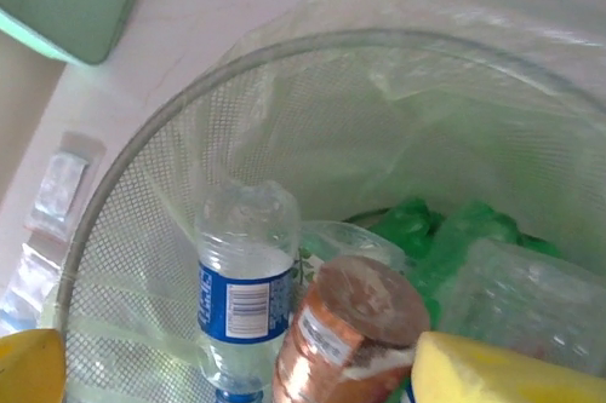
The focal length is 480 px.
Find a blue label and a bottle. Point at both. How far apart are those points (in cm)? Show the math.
Blue label: pixel (239, 310), depth ≈ 26.9 cm
Bottle: pixel (247, 225), depth ≈ 27.0 cm
Gap in the image plane ≈ 4.8 cm
Depth gap = 27.0 - 26.9 = 0.1 cm
Straight-line distance = √(gap in the image plane² + depth gap²) = √(4.8² + 0.1²) = 4.8 cm
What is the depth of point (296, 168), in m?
0.318
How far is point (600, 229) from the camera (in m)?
0.181
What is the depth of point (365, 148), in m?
0.300
